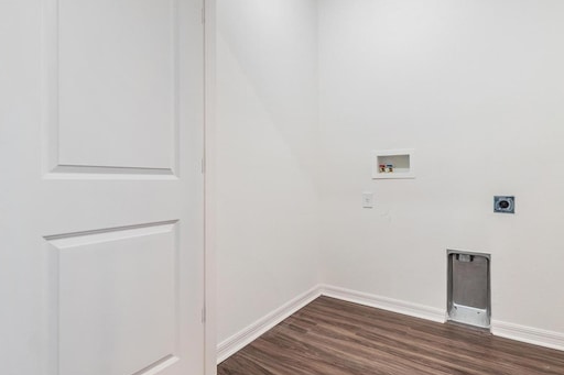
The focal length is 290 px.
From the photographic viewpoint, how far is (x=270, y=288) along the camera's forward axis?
1.97 m

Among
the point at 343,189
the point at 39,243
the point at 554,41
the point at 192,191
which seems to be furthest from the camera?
the point at 343,189

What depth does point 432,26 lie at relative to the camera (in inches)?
80.4

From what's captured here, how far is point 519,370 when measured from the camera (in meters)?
1.44

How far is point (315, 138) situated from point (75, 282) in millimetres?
2023

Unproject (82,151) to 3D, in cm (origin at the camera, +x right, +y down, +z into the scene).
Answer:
(-64, -12, 95)

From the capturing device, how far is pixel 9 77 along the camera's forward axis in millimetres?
807

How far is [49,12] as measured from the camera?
0.87 meters

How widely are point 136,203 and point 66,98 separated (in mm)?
399

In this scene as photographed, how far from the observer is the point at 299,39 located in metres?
2.33

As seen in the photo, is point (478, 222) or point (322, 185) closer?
point (478, 222)

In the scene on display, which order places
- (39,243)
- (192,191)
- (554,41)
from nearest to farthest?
1. (39,243)
2. (192,191)
3. (554,41)

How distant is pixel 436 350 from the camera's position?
163 centimetres

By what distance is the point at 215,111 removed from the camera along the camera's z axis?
1.44 meters

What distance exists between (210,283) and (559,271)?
200 cm

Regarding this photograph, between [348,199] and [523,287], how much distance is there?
1.26 meters

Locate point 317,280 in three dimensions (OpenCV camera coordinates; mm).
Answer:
(321, 824, 2519)

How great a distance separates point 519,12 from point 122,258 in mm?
2542

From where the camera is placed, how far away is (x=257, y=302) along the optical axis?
73.0 inches

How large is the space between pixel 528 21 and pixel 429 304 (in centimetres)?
194

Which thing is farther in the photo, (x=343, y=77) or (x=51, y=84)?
(x=343, y=77)

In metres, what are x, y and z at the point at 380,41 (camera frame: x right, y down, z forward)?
(0.78, -1.16, 2.25)

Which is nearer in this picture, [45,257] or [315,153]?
[45,257]
